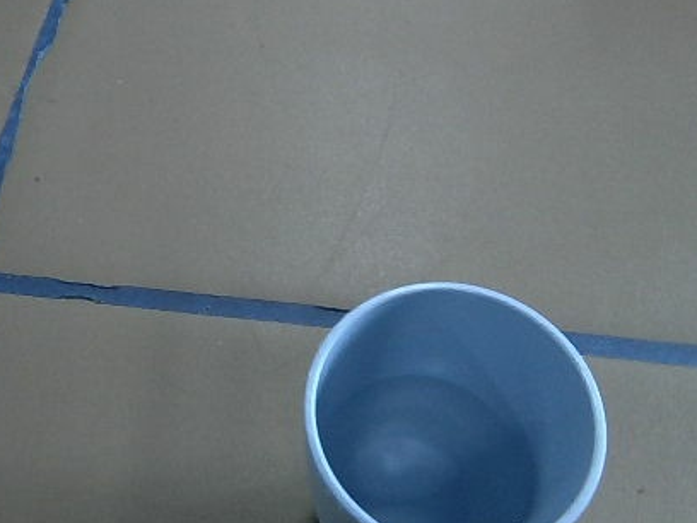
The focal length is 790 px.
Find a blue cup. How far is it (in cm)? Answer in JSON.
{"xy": [453, 409], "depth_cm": 27.3}
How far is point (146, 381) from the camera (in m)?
0.328
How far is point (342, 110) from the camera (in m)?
0.396
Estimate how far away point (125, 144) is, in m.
0.388
